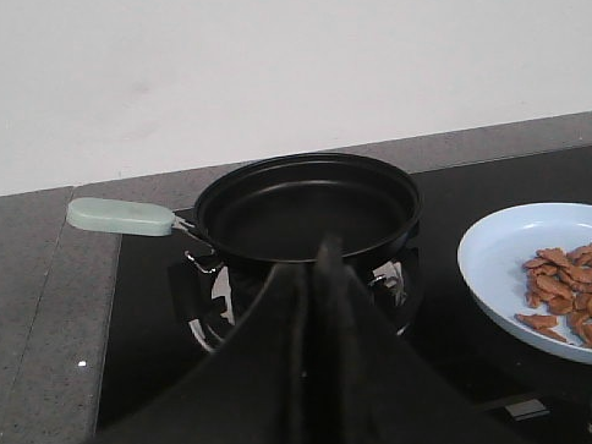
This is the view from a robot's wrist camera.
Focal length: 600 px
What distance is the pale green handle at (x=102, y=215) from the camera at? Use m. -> Somewhere near 0.371 meters.
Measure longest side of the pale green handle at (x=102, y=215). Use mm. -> 64 millimeters.
